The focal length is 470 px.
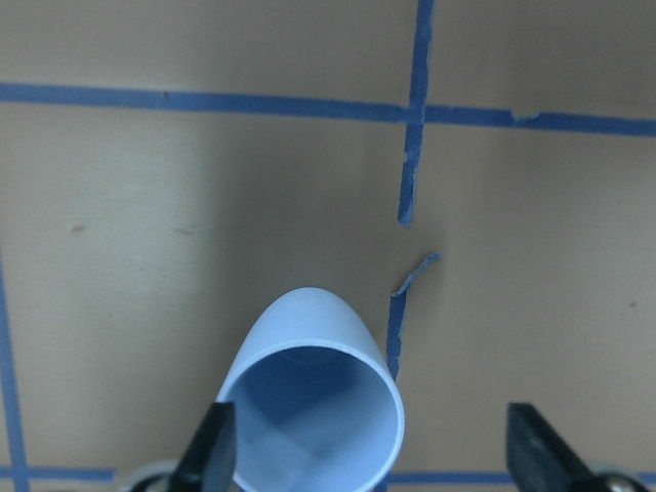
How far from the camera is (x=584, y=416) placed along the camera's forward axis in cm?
35.0

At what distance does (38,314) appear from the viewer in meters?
0.310

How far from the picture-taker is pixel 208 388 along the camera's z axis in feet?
1.080

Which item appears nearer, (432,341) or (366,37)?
(366,37)

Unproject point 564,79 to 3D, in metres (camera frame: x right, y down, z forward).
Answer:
(0.143, -0.102, 0.293)

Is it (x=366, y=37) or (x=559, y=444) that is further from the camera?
(x=366, y=37)

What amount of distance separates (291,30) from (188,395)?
24.8cm

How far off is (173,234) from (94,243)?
5.0 cm

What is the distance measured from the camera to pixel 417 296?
12.65 inches

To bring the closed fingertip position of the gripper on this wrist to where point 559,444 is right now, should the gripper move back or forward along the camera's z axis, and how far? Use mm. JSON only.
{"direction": "back", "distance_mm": 39}

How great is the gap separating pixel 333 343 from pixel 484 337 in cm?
14.9

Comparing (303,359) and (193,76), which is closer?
(193,76)

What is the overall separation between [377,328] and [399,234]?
6.7 cm

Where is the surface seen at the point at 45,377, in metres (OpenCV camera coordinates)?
(-0.195, 0.090, 0.321)

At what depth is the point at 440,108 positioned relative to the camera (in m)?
0.293

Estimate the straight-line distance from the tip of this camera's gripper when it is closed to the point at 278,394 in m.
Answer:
0.139

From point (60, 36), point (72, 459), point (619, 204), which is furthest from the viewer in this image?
point (72, 459)

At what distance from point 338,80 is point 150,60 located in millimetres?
111

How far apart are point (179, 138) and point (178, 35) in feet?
0.194

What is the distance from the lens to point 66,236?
299 mm

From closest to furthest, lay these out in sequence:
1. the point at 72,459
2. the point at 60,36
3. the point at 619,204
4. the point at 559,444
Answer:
the point at 559,444 → the point at 60,36 → the point at 619,204 → the point at 72,459

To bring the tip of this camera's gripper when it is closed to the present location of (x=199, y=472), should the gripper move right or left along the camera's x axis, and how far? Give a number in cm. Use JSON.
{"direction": "left", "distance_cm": 4.3}

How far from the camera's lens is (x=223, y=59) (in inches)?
11.02

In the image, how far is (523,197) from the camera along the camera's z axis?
0.308 metres

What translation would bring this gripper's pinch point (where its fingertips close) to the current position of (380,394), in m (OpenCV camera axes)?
(0.015, 0.024, 0.103)

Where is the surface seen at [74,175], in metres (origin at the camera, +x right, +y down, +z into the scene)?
(-0.159, -0.043, 0.291)

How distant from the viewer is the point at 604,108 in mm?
298
